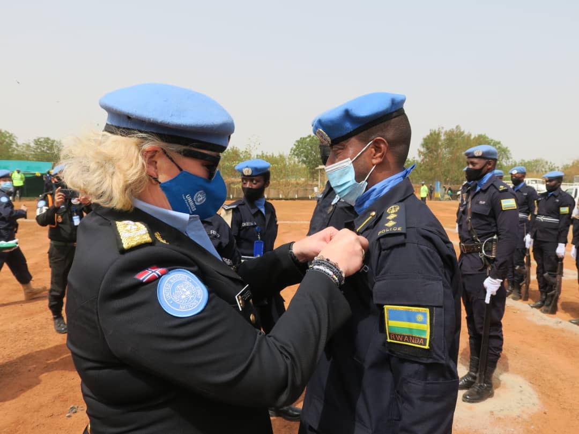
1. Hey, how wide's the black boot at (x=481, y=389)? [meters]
0.10 m wide.
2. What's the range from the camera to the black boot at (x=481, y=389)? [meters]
1.98 m or so.
